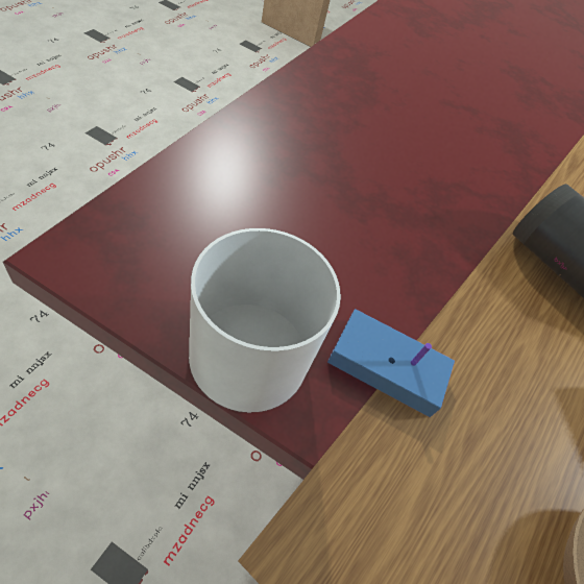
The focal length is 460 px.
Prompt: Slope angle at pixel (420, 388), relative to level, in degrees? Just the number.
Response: 0

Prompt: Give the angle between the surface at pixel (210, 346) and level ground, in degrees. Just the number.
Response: 90

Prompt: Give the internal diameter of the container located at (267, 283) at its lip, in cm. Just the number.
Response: 7.9

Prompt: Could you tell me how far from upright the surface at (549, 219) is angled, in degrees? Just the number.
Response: 30

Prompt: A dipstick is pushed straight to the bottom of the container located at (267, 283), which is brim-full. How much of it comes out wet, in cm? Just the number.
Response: 8.0

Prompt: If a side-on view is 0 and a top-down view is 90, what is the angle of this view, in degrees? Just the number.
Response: 53

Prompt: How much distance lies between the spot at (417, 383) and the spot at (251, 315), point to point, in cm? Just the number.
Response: 12.6

